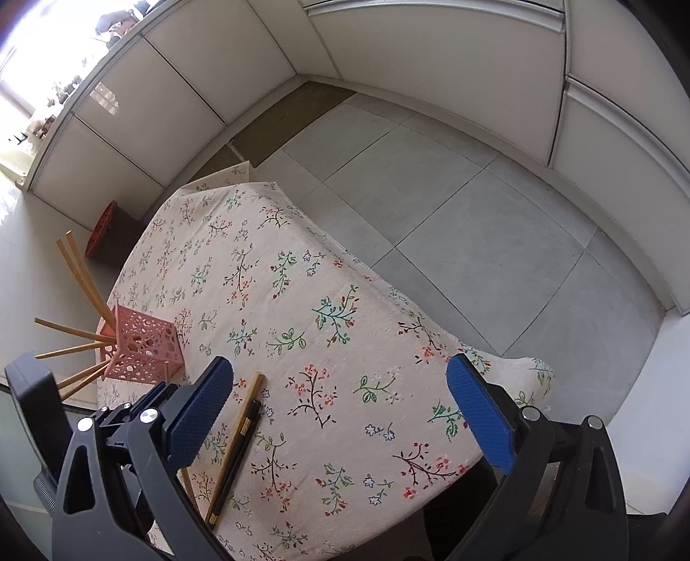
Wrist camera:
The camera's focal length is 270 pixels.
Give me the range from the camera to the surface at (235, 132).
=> about 1.022 m
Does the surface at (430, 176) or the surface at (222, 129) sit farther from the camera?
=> the surface at (222, 129)
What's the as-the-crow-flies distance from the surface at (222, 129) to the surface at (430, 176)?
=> about 0.963 m
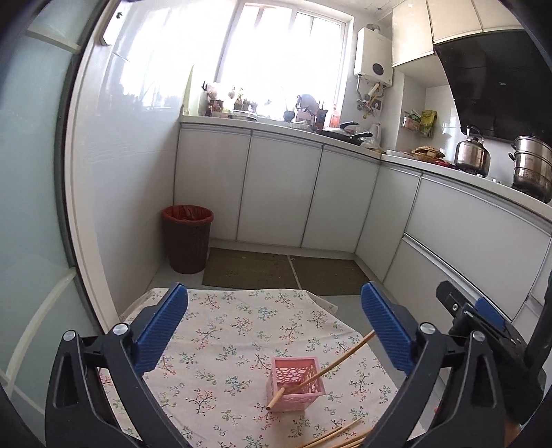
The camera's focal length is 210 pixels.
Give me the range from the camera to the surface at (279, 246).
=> about 1.350 m
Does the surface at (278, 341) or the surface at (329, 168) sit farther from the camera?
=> the surface at (329, 168)
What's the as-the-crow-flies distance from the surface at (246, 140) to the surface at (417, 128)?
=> about 1.318 m
